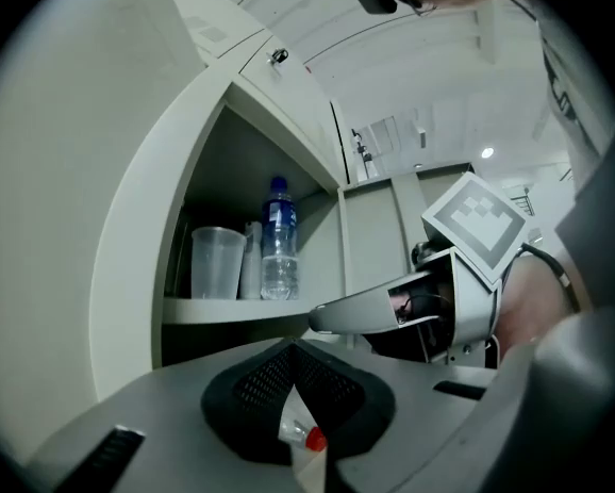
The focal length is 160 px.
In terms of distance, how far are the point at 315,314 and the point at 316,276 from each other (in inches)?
6.93

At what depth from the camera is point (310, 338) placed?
0.282 metres

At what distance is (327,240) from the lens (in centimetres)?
32.0

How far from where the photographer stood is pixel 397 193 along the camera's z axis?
251mm

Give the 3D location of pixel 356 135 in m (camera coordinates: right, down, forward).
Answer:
(0.240, -0.530, 0.679)

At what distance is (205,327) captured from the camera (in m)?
0.367

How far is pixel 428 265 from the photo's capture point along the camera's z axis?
0.093 metres

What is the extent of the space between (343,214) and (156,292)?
0.281 meters

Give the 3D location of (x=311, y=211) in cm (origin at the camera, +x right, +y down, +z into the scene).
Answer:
(0.9, -8.0, 36.4)

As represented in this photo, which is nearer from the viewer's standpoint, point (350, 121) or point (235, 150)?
point (235, 150)

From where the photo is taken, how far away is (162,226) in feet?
0.209

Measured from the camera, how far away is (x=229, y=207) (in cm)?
38.8

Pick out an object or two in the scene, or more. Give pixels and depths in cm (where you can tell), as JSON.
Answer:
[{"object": "clear plastic cup", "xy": [218, 263]}, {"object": "key", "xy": [277, 56]}, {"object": "blue cap", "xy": [279, 183], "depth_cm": 30.2}, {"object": "red-capped bottle", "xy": [305, 436]}]

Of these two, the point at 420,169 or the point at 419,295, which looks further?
the point at 420,169

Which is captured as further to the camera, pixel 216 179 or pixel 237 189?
pixel 237 189

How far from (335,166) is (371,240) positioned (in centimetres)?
16.6

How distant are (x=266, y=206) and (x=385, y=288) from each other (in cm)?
23.1

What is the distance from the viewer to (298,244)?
1.192 feet
